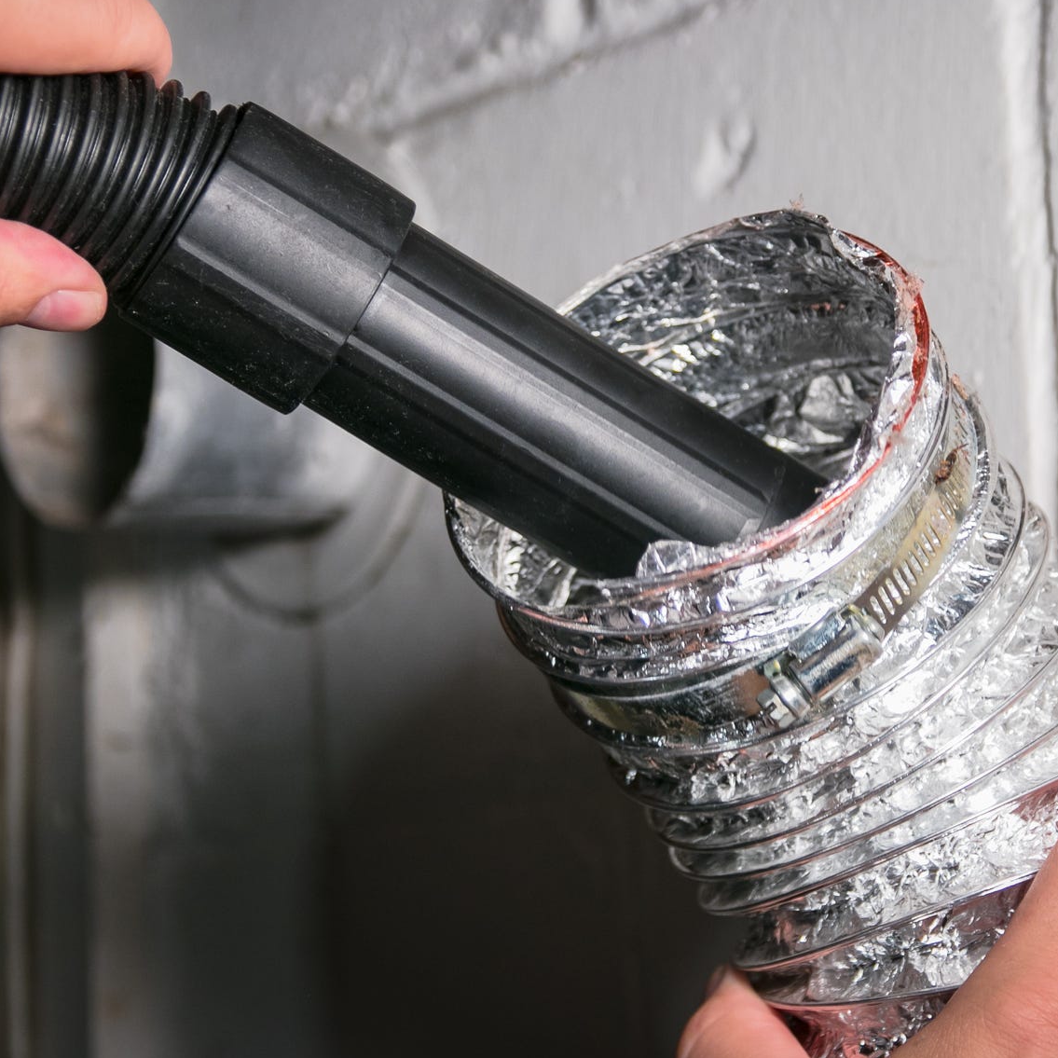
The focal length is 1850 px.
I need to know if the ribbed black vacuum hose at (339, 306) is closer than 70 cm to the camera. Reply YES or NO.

YES

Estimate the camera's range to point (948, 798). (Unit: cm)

41.3 cm

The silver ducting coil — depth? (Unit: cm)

40.0 cm

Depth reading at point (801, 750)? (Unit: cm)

41.1 cm

